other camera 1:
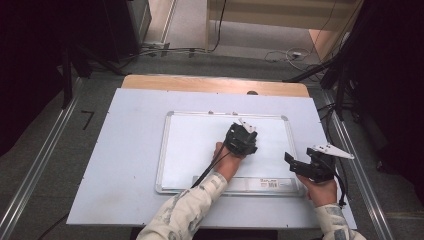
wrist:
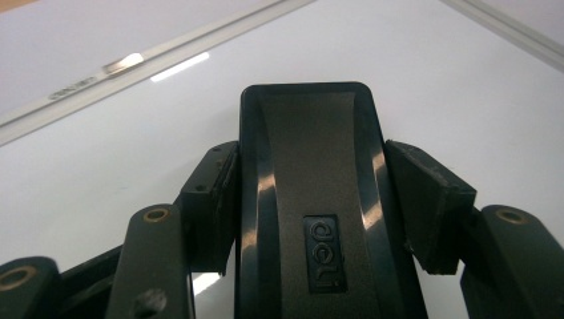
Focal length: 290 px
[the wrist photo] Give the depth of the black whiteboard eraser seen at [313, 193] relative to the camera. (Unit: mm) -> 82mm.
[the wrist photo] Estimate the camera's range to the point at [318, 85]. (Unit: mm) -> 101mm.
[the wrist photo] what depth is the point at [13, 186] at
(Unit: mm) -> 123mm.
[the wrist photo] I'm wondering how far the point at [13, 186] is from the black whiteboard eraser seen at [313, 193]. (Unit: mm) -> 130mm.
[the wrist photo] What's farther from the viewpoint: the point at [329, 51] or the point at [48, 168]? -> The point at [329, 51].
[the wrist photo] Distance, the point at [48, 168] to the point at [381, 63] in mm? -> 173mm.
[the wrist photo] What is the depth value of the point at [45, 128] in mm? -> 136mm.
